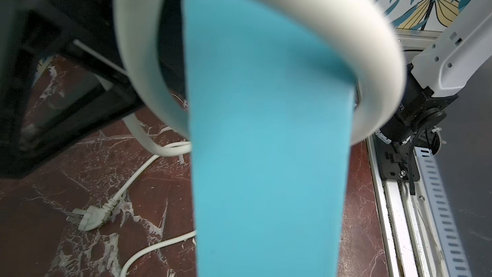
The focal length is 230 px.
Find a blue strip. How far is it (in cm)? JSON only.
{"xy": [272, 88], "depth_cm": 4.7}
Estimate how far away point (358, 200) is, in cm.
40.7
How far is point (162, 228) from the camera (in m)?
0.365
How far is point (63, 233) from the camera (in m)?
0.353
